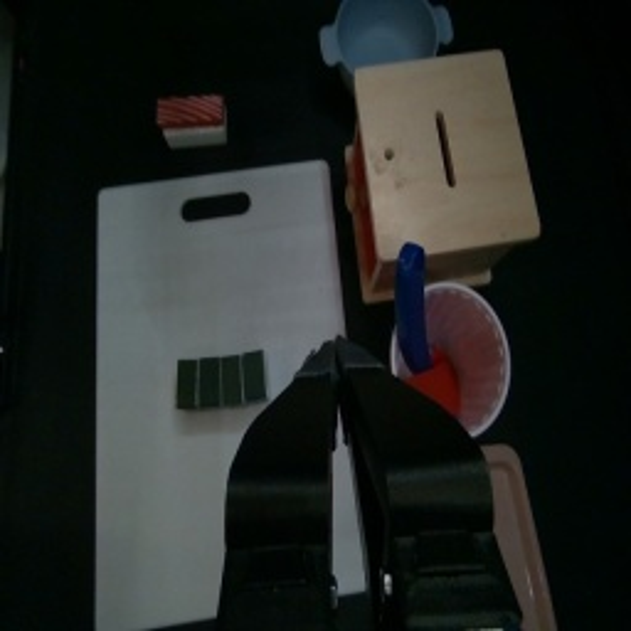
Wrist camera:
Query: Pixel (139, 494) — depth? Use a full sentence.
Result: As far as I can tell, pixel (139, 494) is 40.1 cm from the camera.
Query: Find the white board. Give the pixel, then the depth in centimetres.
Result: (247, 272), 45.1 cm
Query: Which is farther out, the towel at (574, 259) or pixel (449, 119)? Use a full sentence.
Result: I don't see the towel anywhere in the frame.
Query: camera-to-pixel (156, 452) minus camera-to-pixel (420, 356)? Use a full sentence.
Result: Along the depth axis, pixel (156, 452) lies beyond pixel (420, 356) by 8.4 cm.
